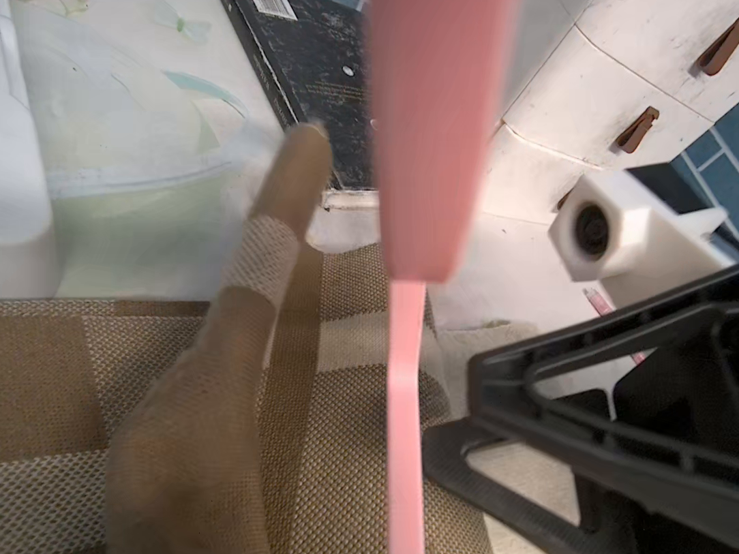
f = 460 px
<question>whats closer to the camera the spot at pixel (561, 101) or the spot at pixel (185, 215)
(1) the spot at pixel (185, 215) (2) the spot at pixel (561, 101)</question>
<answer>(1)</answer>
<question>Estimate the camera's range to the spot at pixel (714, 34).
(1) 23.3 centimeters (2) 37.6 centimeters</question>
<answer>(2)</answer>
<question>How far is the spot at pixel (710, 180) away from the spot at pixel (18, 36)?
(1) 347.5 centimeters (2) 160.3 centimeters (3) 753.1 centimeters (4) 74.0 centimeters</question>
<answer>(4)</answer>
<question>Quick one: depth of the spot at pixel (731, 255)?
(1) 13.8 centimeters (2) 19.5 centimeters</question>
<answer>(1)</answer>
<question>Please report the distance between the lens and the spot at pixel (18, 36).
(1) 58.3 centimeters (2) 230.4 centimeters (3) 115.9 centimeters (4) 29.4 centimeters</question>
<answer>(4)</answer>
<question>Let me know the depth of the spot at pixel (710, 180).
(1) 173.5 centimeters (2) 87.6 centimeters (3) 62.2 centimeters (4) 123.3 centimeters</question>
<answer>(3)</answer>
